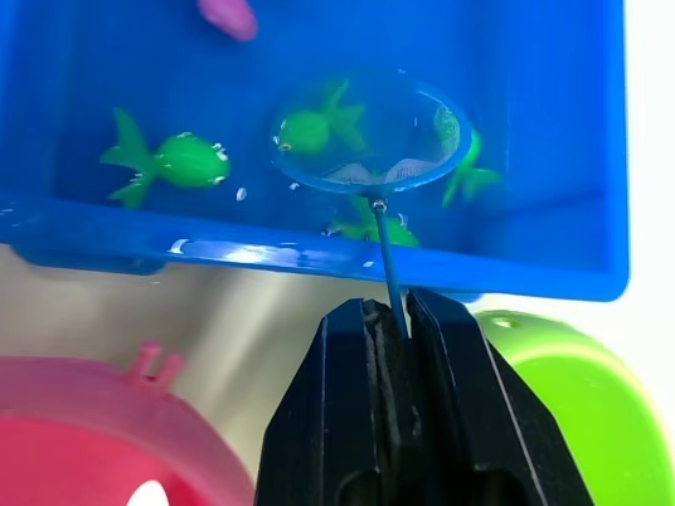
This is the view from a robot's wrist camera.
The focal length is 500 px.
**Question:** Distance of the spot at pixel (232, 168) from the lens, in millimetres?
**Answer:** 180 millimetres.

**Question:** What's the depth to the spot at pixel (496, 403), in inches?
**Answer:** 2.4 inches.

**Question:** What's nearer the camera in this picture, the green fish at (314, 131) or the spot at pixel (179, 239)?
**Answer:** The spot at pixel (179, 239).

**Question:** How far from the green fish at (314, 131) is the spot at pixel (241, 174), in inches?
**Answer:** 1.2 inches.

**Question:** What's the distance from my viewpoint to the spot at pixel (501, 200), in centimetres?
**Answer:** 21.7 centimetres.

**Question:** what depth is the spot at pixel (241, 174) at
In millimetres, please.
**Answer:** 181 millimetres.

